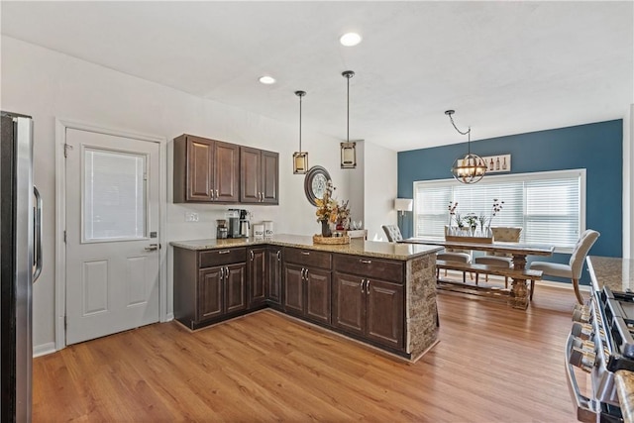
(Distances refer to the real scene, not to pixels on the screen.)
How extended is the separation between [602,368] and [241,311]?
10.8ft

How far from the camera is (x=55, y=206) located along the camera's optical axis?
110 inches

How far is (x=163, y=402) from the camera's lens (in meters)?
2.05

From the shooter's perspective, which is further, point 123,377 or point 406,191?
point 406,191

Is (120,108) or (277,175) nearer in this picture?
(120,108)

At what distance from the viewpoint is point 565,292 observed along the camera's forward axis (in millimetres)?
4891

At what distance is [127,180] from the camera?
129 inches

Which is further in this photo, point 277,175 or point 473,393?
point 277,175

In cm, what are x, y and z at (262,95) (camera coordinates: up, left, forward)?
(148, 70, 386)

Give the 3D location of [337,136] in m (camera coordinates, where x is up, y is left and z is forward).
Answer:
(1.48, -0.40, 5.98)

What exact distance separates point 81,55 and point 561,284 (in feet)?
24.2

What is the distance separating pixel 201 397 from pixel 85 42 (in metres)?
3.08

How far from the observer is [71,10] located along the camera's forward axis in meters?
2.24

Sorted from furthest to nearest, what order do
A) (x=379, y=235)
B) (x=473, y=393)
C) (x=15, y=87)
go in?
(x=379, y=235) > (x=15, y=87) > (x=473, y=393)

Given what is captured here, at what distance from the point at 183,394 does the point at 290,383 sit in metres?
0.75

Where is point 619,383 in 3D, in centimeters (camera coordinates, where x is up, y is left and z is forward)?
(-45, -80, 80)

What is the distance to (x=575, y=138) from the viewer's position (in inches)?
203

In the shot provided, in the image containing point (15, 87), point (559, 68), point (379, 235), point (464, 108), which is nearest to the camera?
point (15, 87)

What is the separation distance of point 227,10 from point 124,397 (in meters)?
2.83

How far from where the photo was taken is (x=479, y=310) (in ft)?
13.0

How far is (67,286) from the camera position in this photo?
9.42 feet

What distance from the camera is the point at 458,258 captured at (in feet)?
16.4

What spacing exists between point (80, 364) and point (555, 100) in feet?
19.6
